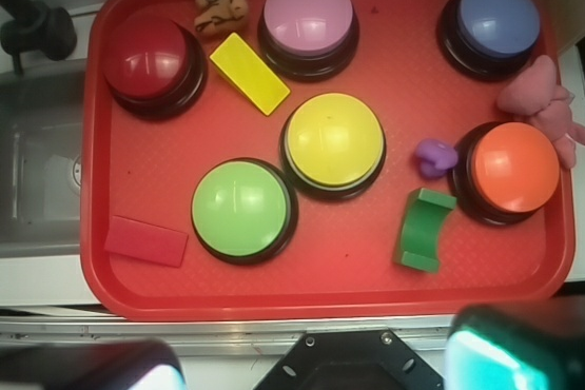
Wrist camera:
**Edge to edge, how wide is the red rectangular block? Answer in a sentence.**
The red rectangular block has a width of 3.0 centimetres.

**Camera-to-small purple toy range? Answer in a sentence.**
The depth at the small purple toy is 26.8 centimetres.

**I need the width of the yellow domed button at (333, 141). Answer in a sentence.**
In reality, the yellow domed button at (333, 141) is 7.7 centimetres wide.

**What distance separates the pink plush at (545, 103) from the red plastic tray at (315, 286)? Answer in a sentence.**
A straight line from the pink plush to the red plastic tray would be 23.1 centimetres long.

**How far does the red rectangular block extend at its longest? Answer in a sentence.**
Judging from the image, the red rectangular block is about 6.7 centimetres long.

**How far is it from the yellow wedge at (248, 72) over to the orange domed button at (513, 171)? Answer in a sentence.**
The distance from the yellow wedge to the orange domed button at (513, 171) is 22.5 centimetres.

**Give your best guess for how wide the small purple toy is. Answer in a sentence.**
The width of the small purple toy is 3.1 centimetres.

